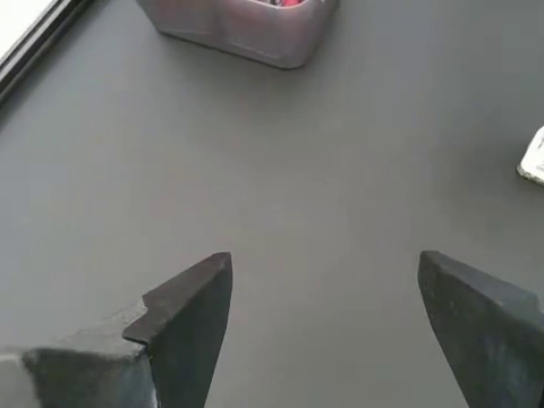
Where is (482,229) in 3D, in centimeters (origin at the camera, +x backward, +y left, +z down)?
(-28.7, -16.9, 2.1)

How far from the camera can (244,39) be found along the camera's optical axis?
0.337 meters

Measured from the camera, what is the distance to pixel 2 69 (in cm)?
37.5

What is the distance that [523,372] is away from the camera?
0.202 ft

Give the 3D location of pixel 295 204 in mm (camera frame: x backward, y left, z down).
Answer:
(-312, -20, 1)

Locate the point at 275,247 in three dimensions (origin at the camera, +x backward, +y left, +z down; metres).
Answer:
(-0.302, -0.004, 0.036)

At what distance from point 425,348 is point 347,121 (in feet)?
0.652

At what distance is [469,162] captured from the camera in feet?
1.005

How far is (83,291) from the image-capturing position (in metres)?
0.308

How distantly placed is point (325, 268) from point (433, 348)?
9.8 centimetres

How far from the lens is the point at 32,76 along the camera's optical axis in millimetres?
389

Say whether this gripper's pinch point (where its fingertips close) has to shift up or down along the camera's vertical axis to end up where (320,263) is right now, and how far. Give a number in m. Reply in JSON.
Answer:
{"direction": "down", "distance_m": 0.028}

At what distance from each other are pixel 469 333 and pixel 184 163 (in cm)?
29.4

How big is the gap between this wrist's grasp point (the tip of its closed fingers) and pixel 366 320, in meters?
0.189

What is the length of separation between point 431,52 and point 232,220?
0.247m

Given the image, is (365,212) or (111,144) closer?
(365,212)

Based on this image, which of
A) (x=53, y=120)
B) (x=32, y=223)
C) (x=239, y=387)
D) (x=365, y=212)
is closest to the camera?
(x=239, y=387)

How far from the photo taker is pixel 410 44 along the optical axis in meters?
0.351

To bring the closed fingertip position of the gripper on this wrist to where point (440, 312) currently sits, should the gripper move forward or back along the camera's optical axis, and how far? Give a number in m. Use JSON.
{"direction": "back", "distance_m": 0.019}

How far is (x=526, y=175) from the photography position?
293mm

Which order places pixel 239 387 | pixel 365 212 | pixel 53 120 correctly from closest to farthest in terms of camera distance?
pixel 239 387 → pixel 365 212 → pixel 53 120

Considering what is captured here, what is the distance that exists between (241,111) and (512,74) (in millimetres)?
254

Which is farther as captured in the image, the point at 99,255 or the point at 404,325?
the point at 99,255

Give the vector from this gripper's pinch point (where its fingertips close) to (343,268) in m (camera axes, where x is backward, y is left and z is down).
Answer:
(-0.181, -0.043, 0.031)

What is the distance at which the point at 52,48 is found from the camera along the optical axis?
1.309 ft

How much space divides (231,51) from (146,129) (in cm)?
11.3
